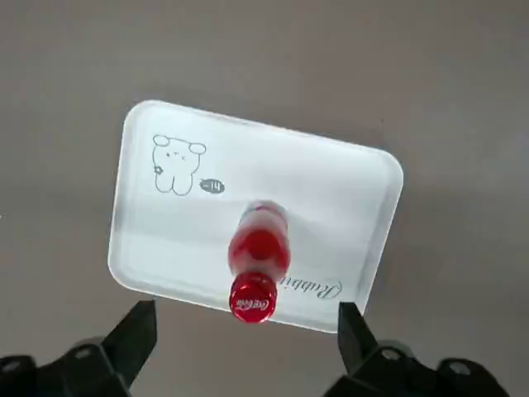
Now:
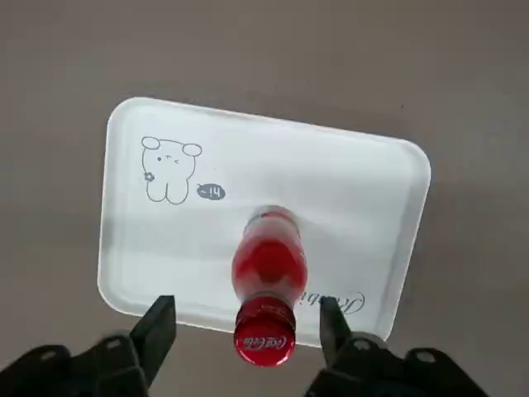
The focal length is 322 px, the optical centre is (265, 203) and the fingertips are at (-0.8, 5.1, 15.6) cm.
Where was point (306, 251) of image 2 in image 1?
[291, 242]
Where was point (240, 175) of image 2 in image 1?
[239, 173]
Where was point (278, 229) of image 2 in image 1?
[269, 221]
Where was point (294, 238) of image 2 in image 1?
[282, 230]
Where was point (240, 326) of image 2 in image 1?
[234, 293]
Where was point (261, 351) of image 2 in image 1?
[249, 311]
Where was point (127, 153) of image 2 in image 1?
[140, 148]
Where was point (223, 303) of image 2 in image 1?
[217, 284]
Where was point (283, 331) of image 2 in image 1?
[266, 297]
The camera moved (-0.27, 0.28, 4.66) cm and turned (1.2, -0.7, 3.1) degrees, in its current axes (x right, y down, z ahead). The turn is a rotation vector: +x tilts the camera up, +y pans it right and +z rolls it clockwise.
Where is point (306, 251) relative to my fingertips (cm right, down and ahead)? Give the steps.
Same point in image 1: (291, 242)
Lens distortion: small
Corrected for the turn = (291, 242) rotated by (-1.2, 0.7, -3.1) degrees = (297, 247)
Disparity in x = 297 − 306 = -9 px, too small to triangulate
Depth ≈ 32.5 cm
Right of the camera = (x − centre x) × depth / focal length = (306 − 265) × 32.5 / 322 = 4.1 cm
Down from the camera = (y − centre y) × depth / focal length = (251 − 203) × 32.5 / 322 = 4.8 cm
Offset = (right, down, depth) − fingertips = (4.1, 4.8, 32.5) − (-0.8, 5.1, 15.6) = (4.9, -0.3, 16.9) cm
Between the fingers? no
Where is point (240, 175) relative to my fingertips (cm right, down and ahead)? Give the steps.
Same point in image 1: (239, 173)
Lens distortion: small
Corrected for the turn = (239, 173) rotated by (-1.2, 0.7, -3.1) degrees = (242, 181)
Disparity in y = 181 − 175 = 6 px, too small to triangulate
Depth ≈ 31.4 cm
Right of the camera = (x − centre x) × depth / focal length = (240 − 265) × 31.4 / 322 = -2.4 cm
Down from the camera = (y − centre y) × depth / focal length = (175 − 203) × 31.4 / 322 = -2.7 cm
Offset = (right, down, depth) − fingertips = (-2.4, -2.7, 31.4) − (-0.8, 5.1, 15.6) = (-1.6, -7.8, 15.8) cm
Between the fingers? no
